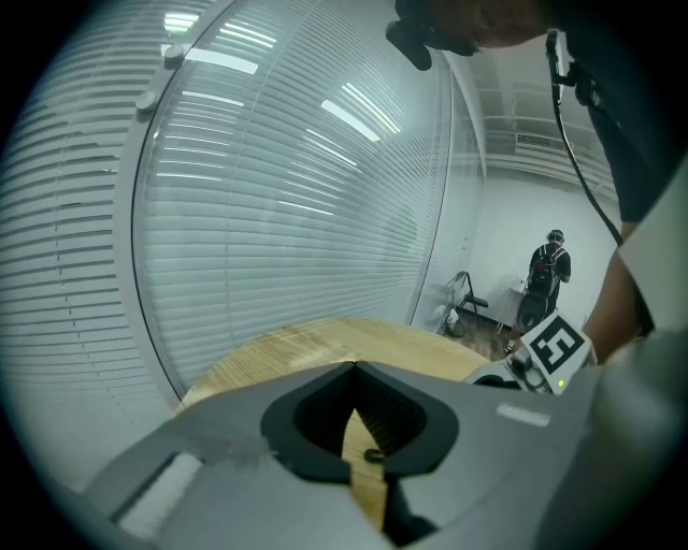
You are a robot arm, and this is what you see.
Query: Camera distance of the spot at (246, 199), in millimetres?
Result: About 227 millimetres from the camera.
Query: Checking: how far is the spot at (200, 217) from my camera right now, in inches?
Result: Its depth is about 7.5 inches.
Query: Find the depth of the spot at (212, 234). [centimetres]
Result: That's 21.2 centimetres.
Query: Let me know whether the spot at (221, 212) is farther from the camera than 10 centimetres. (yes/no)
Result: Yes.
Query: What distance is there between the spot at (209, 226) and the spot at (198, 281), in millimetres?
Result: Roughly 96 millimetres.
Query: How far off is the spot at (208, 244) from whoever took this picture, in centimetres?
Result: Around 21.2 centimetres.
